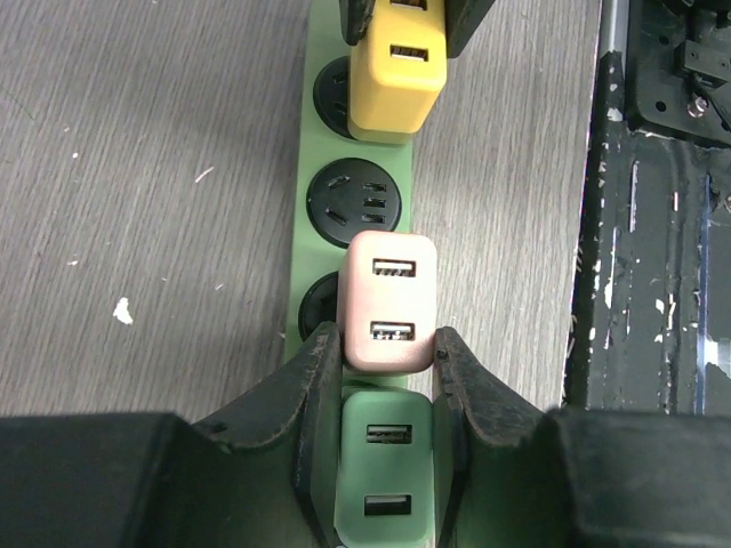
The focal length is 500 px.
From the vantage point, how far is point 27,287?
7.66 inches

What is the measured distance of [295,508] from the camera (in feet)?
0.24

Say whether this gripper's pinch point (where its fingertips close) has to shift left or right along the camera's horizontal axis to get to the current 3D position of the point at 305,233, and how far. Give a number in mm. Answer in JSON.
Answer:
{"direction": "left", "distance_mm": 27}

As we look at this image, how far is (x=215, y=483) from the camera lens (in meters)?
0.05

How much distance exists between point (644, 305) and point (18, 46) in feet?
0.99

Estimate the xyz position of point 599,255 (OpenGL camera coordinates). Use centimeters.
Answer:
(11.5, 0.9, -23.6)

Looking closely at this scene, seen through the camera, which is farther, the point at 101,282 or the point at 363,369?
the point at 101,282

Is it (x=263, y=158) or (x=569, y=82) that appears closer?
(x=263, y=158)

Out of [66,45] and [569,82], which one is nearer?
[66,45]

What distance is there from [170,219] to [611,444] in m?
0.20

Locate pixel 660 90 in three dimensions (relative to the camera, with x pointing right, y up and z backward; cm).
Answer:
(15.6, 9.7, -25.1)

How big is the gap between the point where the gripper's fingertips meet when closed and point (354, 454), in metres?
0.04

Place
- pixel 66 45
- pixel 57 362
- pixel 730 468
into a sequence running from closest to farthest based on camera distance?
pixel 730 468 < pixel 57 362 < pixel 66 45

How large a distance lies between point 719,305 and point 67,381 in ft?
0.97

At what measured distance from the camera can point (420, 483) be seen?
0.427ft

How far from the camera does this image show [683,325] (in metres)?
0.23

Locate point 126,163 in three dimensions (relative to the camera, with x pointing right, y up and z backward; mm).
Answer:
(-99, 46, -209)

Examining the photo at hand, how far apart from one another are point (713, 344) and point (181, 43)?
28.9 centimetres

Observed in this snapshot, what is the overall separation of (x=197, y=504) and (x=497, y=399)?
58 mm

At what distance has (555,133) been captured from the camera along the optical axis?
0.24m

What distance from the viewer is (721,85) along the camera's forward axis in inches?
10.08

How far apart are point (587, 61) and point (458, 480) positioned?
260 mm

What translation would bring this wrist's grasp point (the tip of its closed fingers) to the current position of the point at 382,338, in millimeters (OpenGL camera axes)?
(-1, 1, 15)

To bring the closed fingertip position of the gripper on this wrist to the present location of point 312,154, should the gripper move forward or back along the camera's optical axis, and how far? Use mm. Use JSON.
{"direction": "forward", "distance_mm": 42}

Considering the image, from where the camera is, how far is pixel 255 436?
6.9 cm

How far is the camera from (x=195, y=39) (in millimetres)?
224

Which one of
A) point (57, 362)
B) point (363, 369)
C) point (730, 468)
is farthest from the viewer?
point (57, 362)
